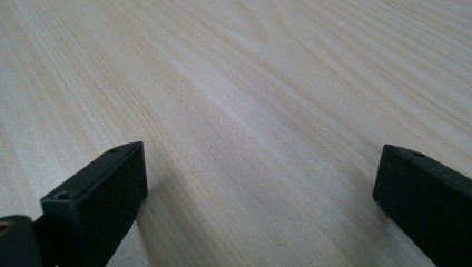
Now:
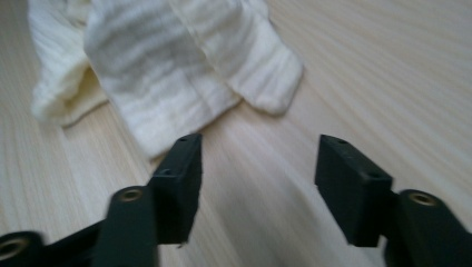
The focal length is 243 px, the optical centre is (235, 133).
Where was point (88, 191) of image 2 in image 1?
[35, 165]
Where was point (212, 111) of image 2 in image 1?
moved
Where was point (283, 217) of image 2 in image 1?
[270, 175]
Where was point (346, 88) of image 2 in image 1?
[331, 35]
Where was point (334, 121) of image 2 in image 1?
[320, 70]
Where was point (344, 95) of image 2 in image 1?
[329, 42]
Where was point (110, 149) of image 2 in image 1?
[62, 116]
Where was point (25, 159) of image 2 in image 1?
out of view
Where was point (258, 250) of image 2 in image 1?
[244, 214]
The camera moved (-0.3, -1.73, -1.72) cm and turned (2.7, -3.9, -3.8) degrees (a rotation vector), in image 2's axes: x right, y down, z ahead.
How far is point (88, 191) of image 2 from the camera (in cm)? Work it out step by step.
Same point in image 1: (35, 165)
Lens distortion: small
Without the rotation = (35, 165) rotated by (-2.7, 3.9, 3.8) degrees = (58, 163)
Parallax in x = 58 - 88 = -30 px
Pixels from centre = 58 - 235 = -177 px
Depth = (focal length * move right - pixels from centre * move ahead) / parallax = (243 * (-0.3) - (-177) * (-1.72)) / (-30) = (-72.9 - 304.44) / (-30) = -377.34 / (-30) = 12.6 cm
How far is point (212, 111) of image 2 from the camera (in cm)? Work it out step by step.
Same point in image 1: it moved, so can't triangulate
Depth by eye ~ 14.4 cm
